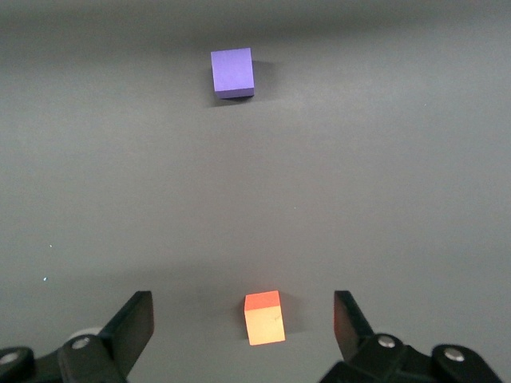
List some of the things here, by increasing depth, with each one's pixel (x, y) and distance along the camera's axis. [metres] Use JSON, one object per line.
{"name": "purple cube", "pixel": [232, 73], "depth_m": 0.465}
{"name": "orange cube", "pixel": [263, 315], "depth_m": 0.516}

